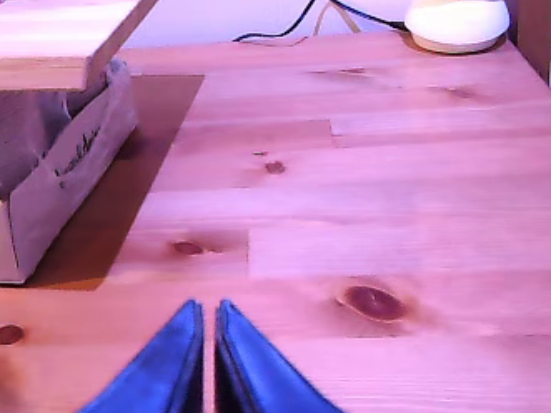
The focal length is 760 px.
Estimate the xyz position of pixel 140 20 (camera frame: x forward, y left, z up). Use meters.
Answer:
(0.386, 0.070, 0.097)

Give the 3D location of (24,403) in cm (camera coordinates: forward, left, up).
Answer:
(34.1, 11.4, -9.0)

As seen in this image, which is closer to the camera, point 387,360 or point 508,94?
point 387,360

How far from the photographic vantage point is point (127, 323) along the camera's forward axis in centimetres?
38.6

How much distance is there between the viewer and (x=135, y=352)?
0.368 m

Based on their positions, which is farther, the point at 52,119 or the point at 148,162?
the point at 148,162

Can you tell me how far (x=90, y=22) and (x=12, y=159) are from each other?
0.096m

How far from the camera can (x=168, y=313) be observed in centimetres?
39.2

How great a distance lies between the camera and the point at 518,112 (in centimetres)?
57.6

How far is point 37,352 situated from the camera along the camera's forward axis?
0.369m

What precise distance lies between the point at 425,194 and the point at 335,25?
33.7 centimetres

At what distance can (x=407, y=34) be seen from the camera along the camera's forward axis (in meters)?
0.736

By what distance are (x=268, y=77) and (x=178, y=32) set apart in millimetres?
158

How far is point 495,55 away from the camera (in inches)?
26.45

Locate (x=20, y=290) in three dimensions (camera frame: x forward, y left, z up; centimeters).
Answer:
(41.2, 14.1, -4.7)

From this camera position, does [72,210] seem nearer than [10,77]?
No

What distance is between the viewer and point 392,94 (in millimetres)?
620

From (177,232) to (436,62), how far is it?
32.3 cm

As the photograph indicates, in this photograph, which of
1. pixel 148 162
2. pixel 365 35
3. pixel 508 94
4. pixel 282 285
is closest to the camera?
pixel 282 285

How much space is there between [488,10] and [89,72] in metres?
0.466

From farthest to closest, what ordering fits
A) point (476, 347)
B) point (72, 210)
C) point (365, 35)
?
1. point (365, 35)
2. point (72, 210)
3. point (476, 347)

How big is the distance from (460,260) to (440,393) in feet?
0.328

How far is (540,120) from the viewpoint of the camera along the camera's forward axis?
56.3 centimetres
